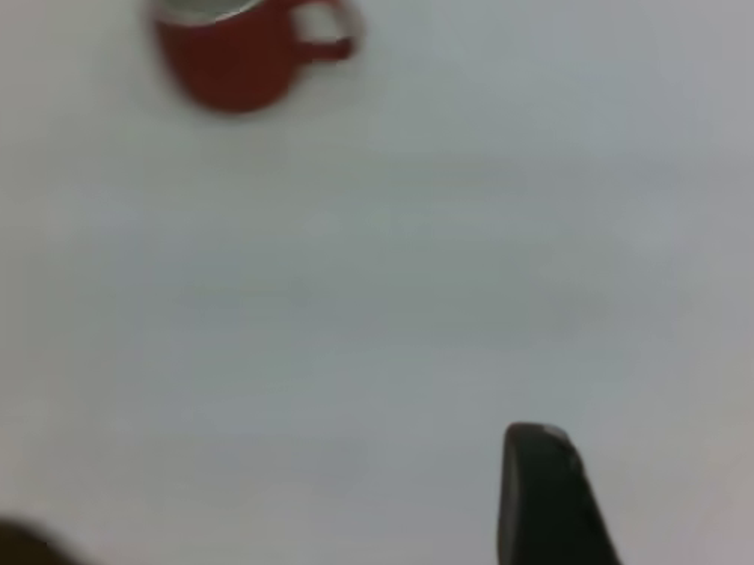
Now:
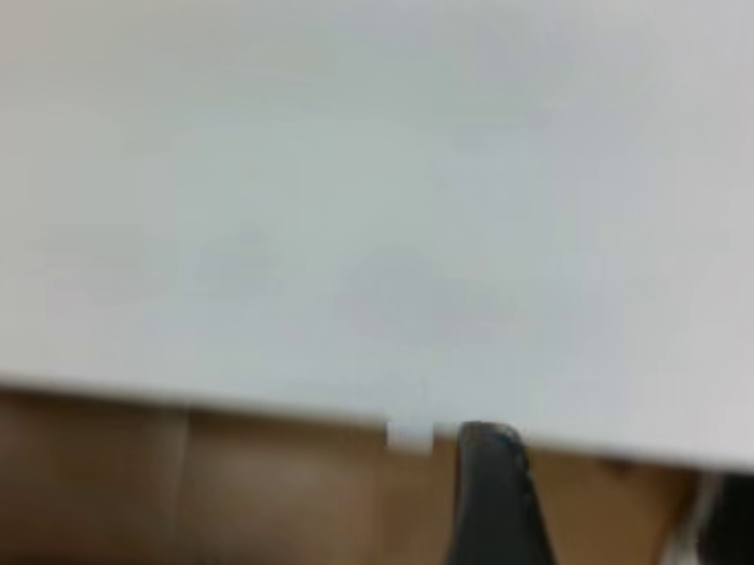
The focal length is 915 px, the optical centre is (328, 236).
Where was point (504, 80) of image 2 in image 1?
[554, 270]
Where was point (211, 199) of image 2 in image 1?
[296, 396]
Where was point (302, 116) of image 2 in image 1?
[373, 315]
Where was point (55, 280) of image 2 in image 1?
[156, 483]
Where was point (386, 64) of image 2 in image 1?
[445, 264]
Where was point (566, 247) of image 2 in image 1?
[635, 419]
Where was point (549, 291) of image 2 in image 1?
[626, 463]
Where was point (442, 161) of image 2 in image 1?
[506, 346]
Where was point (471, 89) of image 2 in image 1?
[525, 280]
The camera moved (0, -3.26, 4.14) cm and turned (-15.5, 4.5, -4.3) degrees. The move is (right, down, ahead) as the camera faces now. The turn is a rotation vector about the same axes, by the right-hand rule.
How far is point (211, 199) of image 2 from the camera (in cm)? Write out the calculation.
In image 1: (296, 396)
Lens distortion: small
With the camera's turn undone = (296, 396) rotated by (15.5, -4.5, 4.3) degrees = (221, 141)
Disparity in y = 141 − 199 = -58 px
Pixels from centre = 141 − 236 = -95 px
Depth = (focal length × move down − pixels from centre × move ahead) ÷ disparity = (915 × (-3.26) − (-95) × 4.14) ÷ (-58) = (-2982.9 − (-393.3)) ÷ (-58) = -2589.6 ÷ (-58) = 44.6 cm
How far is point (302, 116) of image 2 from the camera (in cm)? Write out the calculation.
In image 1: (373, 315)
Lens distortion: small
With the camera's turn undone = (373, 315) rotated by (15.5, -4.5, 4.3) degrees = (304, 66)
Disparity in y = 66 − 116 = -50 px
Pixels from centre = 66 − 236 = -170 px
Depth = (focal length × move down − pixels from centre × move ahead) ÷ disparity = (915 × (-3.26) − (-170) × 4.14) ÷ (-50) = (-2982.9 − (-703.8)) ÷ (-50) = -2279.1 ÷ (-50) = 45.6 cm
